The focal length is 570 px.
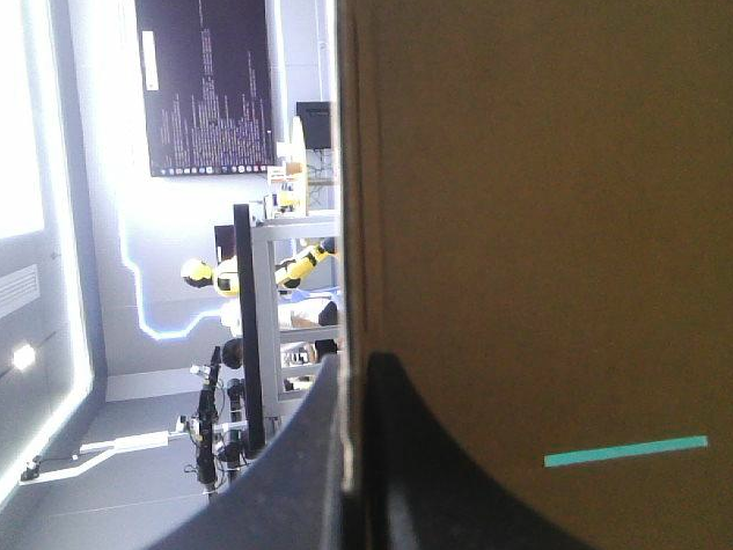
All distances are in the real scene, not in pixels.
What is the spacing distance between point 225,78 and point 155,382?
9.250 feet

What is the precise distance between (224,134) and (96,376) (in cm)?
240.2

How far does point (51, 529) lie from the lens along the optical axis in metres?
3.839

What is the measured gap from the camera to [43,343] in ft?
14.507

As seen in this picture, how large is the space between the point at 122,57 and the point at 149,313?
7.316 ft

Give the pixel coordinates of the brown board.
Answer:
(528, 228)

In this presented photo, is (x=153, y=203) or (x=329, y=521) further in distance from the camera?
(x=153, y=203)

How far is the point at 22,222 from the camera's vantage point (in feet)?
13.785

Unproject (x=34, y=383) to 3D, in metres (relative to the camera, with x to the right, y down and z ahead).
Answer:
(-2.450, 0.800, 4.292)

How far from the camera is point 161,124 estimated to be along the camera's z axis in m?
4.868

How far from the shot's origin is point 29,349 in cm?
421.0

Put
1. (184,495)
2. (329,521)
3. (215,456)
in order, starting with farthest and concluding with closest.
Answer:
(184,495), (215,456), (329,521)

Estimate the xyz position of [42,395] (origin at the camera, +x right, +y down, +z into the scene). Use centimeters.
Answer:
(-244.1, 90.4, 438.9)

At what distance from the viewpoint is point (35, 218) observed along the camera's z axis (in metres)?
4.367

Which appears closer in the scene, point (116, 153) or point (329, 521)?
point (329, 521)

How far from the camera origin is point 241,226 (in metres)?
1.639

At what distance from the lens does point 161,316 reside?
5234mm

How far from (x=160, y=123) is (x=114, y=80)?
50.7cm
